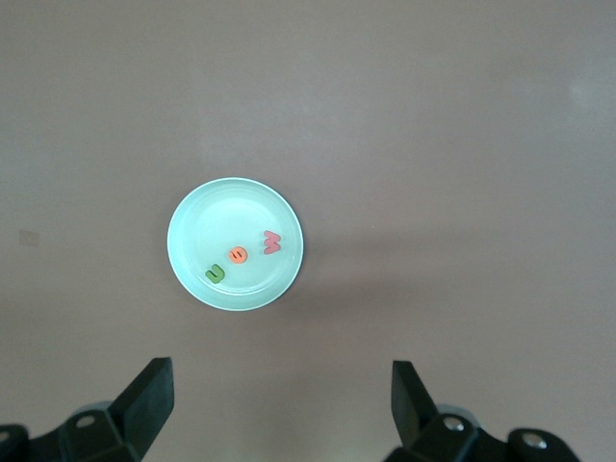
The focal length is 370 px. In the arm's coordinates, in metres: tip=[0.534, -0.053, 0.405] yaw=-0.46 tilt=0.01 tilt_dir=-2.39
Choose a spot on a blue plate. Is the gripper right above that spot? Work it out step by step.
Blue plate: at (234, 238)
Spot straight below the gripper: (301, 240)
Offset right in the picture ≈ -0.102 m
Offset up in the picture ≈ 0.002 m
Picture right, in the arm's axes = (cos(yaw), sin(yaw)) = (cos(-0.46), sin(-0.46)) = (0.896, -0.444)
Picture up, in the arm's axes = (-sin(yaw), cos(yaw)) = (0.444, 0.896)
Move = offset right × picture right + offset up × picture up = -0.102 × (0.896, -0.444) + 0.002 × (0.444, 0.896) = (-0.091, 0.047) m
Target = tip + move = (0.534, -0.053) + (-0.091, 0.047) = (0.443, -0.006) m
Distance to move = √((-0.091)² + 0.047²) = 0.102 m
Lined up (within 0.02 m)? 0.102 ≥ 0.02, so no
